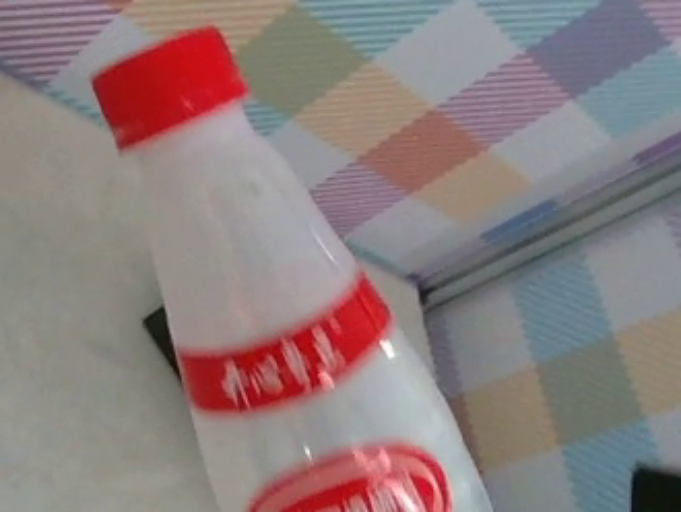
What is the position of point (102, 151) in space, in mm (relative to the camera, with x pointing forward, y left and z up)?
(590, 177, 78)

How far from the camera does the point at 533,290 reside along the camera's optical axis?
89.5cm

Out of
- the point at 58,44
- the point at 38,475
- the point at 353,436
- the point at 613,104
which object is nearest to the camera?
the point at 353,436

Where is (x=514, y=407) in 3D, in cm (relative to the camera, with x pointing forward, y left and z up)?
(86.6, -18.1, -15.7)

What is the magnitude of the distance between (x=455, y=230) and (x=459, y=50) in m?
0.268

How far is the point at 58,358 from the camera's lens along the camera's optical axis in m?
0.480

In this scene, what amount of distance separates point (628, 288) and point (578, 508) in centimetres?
22.0

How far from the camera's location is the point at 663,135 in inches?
30.70

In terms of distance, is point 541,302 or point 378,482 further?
point 541,302

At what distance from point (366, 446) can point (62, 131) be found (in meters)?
0.467

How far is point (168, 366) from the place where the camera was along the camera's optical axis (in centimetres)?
54.9

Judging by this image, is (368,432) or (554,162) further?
(554,162)

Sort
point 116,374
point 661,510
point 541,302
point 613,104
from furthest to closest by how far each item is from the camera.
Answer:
point 541,302
point 613,104
point 116,374
point 661,510

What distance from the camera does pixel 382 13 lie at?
58.9 cm

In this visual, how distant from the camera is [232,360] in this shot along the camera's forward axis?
0.162 m

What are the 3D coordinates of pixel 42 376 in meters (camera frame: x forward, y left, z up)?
(0.466, 0.174, -0.070)

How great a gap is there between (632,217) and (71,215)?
1.845 feet

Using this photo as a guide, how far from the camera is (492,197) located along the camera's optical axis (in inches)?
32.47

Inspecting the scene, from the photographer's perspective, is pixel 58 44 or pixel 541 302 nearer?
pixel 58 44

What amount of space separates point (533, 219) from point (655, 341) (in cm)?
17.0

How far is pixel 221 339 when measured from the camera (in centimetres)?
16.2

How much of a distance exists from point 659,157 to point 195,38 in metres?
0.736

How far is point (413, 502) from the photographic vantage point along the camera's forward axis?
0.171 m
